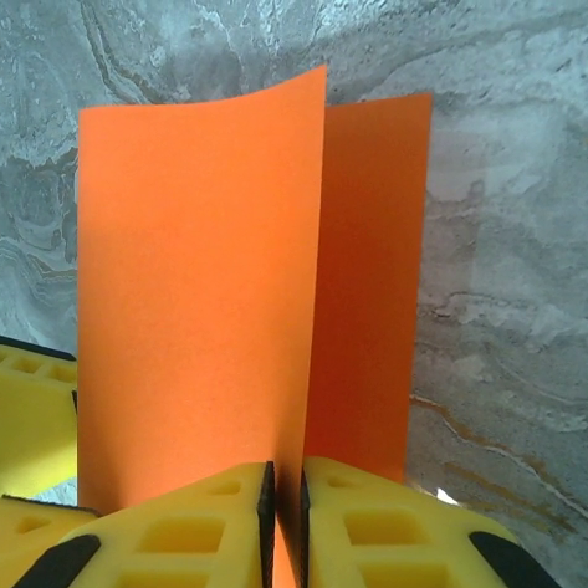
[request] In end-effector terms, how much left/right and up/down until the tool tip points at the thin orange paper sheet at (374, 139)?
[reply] I'd say 1.8 cm to the right and 6.0 cm up.
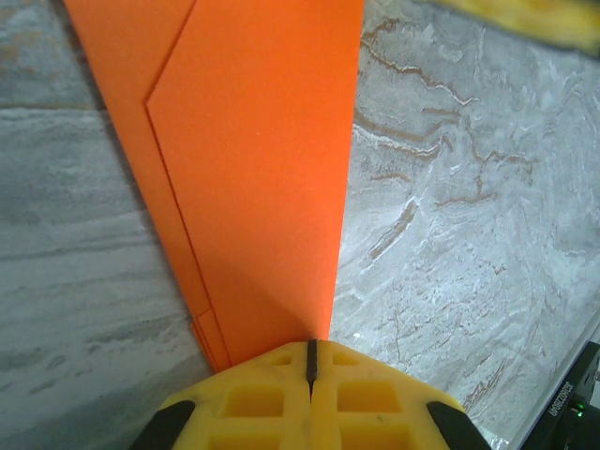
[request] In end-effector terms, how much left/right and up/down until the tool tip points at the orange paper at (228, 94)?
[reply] I'd say 1.4 cm to the left and 6.5 cm up.
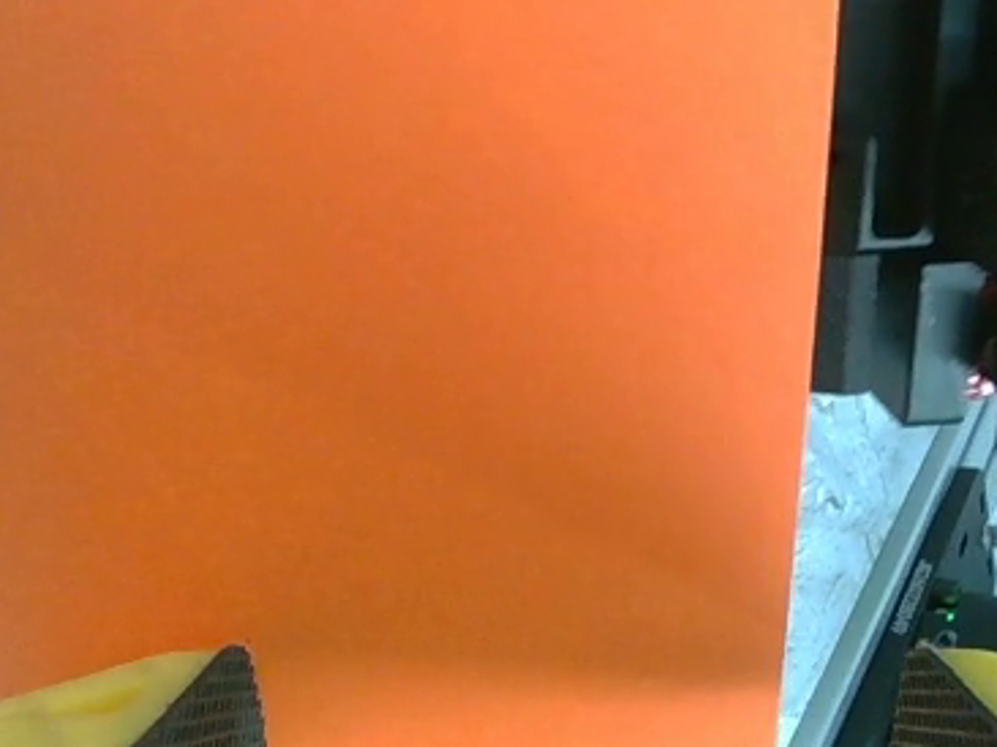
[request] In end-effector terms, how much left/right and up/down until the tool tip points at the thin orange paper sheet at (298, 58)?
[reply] I'd say 2.3 cm to the left and 5.2 cm up.
